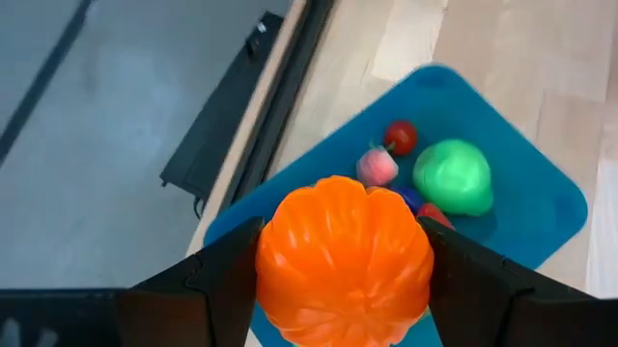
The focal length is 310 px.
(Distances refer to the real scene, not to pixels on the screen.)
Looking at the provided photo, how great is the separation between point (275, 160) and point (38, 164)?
4.419ft

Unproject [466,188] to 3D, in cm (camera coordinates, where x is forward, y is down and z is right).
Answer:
(19.5, 0.7, 9.7)

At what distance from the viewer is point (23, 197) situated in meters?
1.13

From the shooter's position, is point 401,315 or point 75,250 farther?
point 75,250

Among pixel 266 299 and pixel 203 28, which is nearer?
pixel 266 299

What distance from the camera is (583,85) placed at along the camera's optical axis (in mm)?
254

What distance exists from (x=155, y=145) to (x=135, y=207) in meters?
0.24

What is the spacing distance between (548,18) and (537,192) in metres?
0.19

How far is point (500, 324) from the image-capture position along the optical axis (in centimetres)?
6.2

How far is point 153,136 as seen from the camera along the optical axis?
1.17 metres

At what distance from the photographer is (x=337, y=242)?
75 mm

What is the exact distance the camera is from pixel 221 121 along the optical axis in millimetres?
618

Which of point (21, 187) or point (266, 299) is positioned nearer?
point (266, 299)

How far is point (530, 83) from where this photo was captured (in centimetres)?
25.7

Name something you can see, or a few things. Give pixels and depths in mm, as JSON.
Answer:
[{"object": "orange ribbed toy fruit", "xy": [344, 260], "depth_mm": 74}]

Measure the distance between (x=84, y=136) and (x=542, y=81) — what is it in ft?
4.61

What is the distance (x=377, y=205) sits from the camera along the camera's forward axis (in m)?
0.08

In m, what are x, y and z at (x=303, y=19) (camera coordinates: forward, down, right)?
(0.262, -0.132, -0.007)
